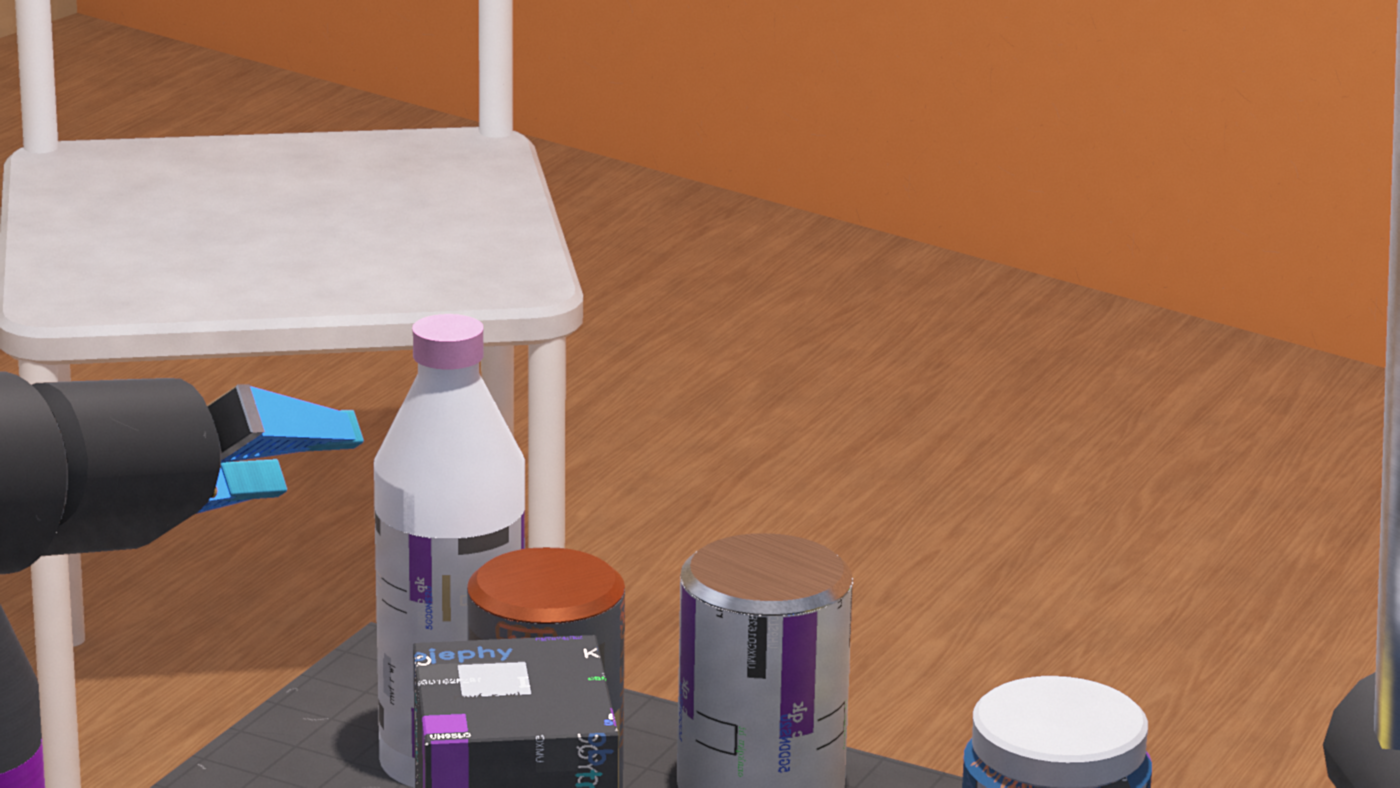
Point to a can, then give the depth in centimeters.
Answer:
[763, 664], 155.9 centimeters

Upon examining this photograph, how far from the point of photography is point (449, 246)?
2.873 m

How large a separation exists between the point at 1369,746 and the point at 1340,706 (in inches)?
1.25

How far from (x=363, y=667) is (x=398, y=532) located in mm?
166

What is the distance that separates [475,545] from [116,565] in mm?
1866

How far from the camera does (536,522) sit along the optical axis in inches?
111.67

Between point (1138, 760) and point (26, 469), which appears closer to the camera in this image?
point (26, 469)

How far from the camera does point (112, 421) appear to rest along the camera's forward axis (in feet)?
3.733

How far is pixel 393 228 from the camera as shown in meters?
2.907

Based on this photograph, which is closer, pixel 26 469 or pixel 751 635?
pixel 26 469

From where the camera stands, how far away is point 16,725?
1395 mm

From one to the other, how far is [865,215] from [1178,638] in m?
1.044

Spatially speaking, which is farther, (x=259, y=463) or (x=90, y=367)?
(x=90, y=367)

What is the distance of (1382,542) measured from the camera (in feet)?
4.560

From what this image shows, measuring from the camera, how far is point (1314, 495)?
3.571m

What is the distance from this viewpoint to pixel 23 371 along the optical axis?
2.725 metres

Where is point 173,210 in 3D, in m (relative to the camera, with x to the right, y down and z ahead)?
(-0.419, -0.146, 2.935)

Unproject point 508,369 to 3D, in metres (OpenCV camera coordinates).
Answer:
(-0.166, -0.021, 3.196)
